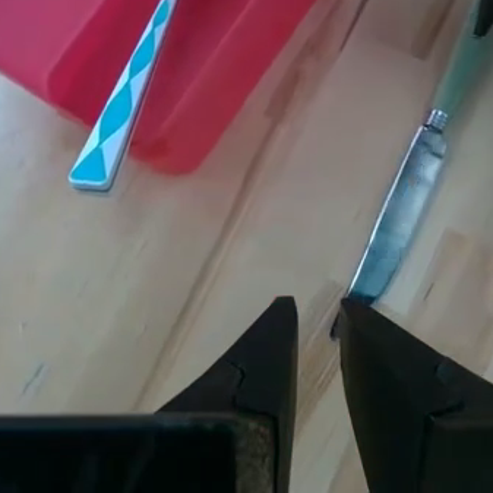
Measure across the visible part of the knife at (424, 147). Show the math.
Real span ≈ 1.8 cm
Opposite edges: (412, 142), (445, 157)
Span in the image = sqrt((445 - 412)^2 + (157 - 142)^2) = 36 px
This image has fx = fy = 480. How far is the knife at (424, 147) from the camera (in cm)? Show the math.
Distance = focal length * real span / span in the image = 480 * 1.8 / 36 = 24.0 cm
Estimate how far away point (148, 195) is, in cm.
25.2
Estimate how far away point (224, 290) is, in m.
0.239
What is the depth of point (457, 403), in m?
0.061
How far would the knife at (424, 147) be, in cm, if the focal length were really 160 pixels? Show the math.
Distance = focal length * real span / span in the image = 160 * 1.8 / 36 = 8.0 cm
